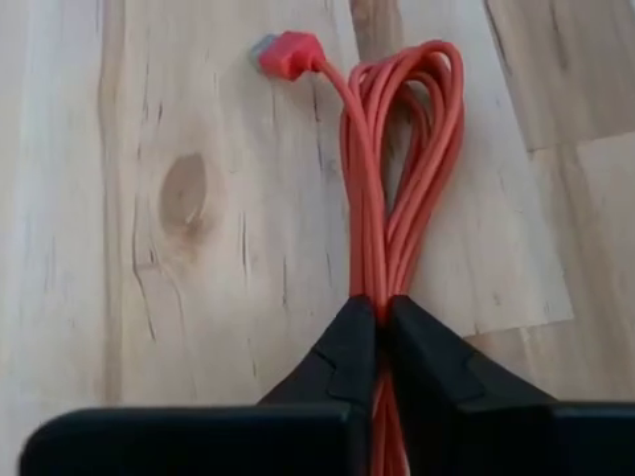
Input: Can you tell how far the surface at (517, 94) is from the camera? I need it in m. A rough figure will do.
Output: About 0.13 m.
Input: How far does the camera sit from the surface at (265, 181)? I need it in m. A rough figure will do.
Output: About 0.14 m.
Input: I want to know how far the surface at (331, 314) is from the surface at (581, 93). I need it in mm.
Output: About 98 mm.
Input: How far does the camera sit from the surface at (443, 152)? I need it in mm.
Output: About 119 mm.
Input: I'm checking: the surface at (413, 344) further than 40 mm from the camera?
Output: Yep.
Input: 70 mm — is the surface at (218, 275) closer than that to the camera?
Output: Nope.
